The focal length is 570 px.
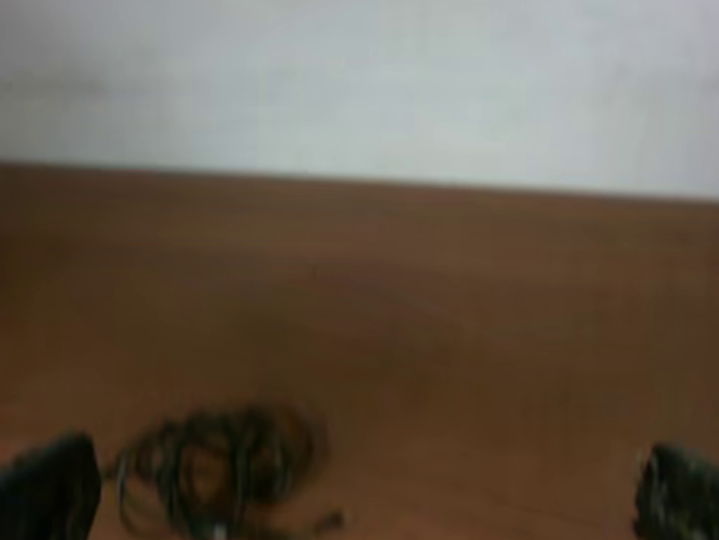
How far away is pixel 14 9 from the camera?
0.732 meters

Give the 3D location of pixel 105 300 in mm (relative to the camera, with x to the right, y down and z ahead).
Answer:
(-288, 35, 649)

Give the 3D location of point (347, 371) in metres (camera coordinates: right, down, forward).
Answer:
(-0.010, 0.093, 0.521)

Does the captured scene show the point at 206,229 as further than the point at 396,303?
Yes

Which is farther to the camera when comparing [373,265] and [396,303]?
[373,265]

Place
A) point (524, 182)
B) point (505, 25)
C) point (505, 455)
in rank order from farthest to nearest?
1. point (524, 182)
2. point (505, 25)
3. point (505, 455)

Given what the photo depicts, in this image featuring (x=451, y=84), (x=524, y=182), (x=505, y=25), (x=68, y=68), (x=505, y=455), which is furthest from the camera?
(x=68, y=68)

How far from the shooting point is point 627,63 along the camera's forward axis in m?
0.542

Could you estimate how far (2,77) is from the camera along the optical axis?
824 mm

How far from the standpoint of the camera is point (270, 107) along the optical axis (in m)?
0.711

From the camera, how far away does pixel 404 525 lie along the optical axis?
41.2 cm

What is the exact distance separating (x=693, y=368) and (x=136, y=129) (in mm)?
747

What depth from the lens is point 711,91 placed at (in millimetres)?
535

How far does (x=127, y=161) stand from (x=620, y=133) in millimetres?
687

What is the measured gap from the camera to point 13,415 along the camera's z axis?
54.7cm

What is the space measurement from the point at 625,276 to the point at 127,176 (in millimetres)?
695

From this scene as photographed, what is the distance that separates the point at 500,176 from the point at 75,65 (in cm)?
58.5

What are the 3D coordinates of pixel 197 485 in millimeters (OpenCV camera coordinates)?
(-130, 174, 462)

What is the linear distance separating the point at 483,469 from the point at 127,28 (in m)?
0.648

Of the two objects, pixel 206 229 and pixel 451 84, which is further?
pixel 206 229

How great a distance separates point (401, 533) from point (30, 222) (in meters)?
0.677

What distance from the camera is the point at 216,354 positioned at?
1.848 feet

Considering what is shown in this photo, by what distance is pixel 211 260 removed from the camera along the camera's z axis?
672 millimetres
